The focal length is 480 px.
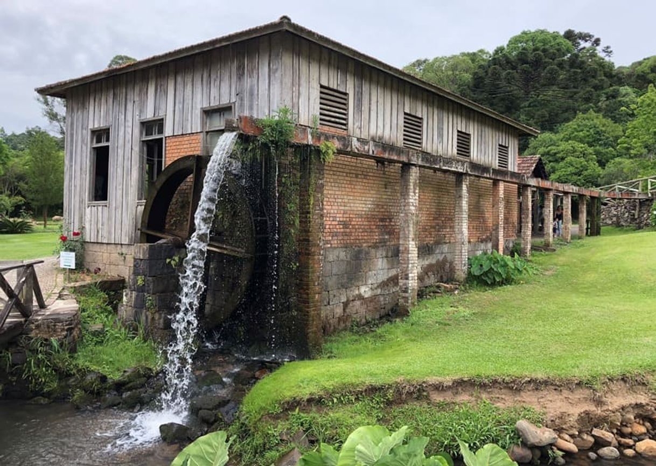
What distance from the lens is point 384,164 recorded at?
8.65 meters

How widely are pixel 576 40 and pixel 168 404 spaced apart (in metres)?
43.8

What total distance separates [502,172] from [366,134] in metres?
4.00

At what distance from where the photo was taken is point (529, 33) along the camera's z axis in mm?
36844

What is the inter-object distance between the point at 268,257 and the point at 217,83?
9.81 feet

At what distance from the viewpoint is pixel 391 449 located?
184 centimetres

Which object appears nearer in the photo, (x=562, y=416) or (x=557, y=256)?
(x=562, y=416)

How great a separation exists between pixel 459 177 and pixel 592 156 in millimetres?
19677

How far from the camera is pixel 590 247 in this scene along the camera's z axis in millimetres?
14484

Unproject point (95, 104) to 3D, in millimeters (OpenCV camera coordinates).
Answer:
(-4804, -2655, 10000)

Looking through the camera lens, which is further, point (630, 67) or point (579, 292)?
point (630, 67)

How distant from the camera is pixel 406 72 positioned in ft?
29.0

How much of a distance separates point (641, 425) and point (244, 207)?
5475mm

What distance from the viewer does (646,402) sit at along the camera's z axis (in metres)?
4.74

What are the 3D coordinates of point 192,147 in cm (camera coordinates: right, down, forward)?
(-233, -147, 835)

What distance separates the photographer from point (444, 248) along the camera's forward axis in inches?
410

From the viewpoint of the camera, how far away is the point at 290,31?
671 centimetres

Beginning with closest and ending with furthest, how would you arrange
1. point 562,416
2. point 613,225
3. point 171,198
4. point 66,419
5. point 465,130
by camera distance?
point 562,416 < point 66,419 < point 171,198 < point 465,130 < point 613,225

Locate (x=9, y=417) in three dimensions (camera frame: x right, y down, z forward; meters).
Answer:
(-3.56, 2.07, 5.43)

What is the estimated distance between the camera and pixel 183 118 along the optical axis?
27.8 ft

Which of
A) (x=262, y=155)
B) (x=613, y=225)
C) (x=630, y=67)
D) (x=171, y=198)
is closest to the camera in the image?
(x=262, y=155)

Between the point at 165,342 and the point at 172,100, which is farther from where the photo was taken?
the point at 172,100

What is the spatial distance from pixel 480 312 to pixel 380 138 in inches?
138
